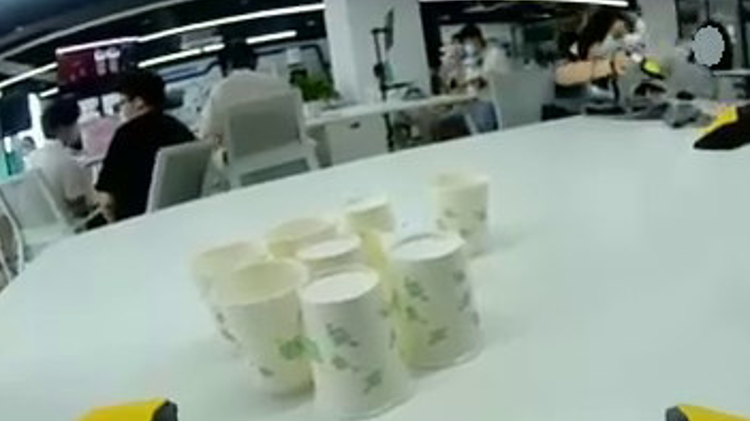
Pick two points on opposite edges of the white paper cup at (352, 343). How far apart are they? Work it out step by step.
Actual size ≈ 5.5 cm
Endpoints: (314, 354), (397, 332)
Size in pixels = √((397 - 314)² + (354 - 332)²) = 86 px
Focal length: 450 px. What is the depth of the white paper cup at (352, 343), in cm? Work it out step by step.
Distance from the camera = focal length × actual size / size in pixels = 450 × 5.5 / 86 = 28.8 cm
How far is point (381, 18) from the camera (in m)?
4.694
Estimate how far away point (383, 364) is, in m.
0.276
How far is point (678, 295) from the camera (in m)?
0.349
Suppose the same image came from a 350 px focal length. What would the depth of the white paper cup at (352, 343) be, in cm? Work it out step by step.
Distance from the camera = focal length × actual size / size in pixels = 350 × 5.5 / 86 = 22.4 cm
